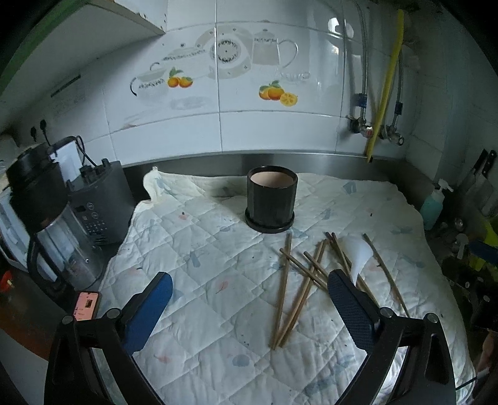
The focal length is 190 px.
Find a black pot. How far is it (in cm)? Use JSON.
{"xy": [263, 187], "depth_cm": 35.0}
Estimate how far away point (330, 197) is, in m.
0.511
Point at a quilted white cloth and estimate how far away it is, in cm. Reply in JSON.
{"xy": [206, 352], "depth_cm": 21.7}
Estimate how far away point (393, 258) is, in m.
0.328
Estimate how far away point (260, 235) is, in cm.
40.7
